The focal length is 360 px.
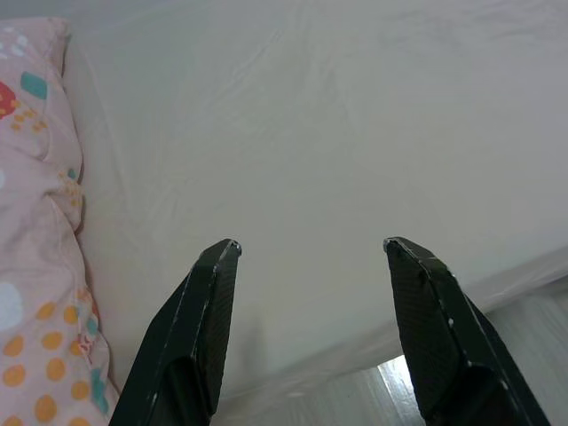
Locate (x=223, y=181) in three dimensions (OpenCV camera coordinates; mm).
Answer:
(-66, -29, 383)

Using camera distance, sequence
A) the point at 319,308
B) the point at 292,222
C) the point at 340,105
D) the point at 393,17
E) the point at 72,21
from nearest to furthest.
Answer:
the point at 319,308 → the point at 292,222 → the point at 340,105 → the point at 393,17 → the point at 72,21

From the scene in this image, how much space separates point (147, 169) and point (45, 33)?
28.7cm

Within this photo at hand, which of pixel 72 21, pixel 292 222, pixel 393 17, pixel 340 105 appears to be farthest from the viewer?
pixel 72 21

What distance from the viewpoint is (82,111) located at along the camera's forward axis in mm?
477

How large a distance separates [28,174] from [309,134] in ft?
0.919

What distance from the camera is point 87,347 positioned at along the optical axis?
0.959 ft

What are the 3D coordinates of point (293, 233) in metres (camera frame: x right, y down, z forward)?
(0.008, 0.024, 0.342)

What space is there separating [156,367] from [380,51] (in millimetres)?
449

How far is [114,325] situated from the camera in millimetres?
336

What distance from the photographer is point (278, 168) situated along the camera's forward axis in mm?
376

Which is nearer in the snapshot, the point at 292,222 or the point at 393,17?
the point at 292,222

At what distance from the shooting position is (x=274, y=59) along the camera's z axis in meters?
0.455

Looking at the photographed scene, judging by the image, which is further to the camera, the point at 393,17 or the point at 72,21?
the point at 72,21

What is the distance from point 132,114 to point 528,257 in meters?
0.460

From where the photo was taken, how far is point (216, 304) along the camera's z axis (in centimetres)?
8.3

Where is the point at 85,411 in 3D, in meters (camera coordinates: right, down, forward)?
(-0.144, 0.147, 0.257)

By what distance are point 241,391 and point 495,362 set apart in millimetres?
295

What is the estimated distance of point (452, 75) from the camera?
39.7 cm

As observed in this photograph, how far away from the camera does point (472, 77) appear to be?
1.287ft

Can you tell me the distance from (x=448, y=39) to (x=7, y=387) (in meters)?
0.534

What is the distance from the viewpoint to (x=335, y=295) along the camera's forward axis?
0.311m

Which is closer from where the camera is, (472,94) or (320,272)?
(320,272)
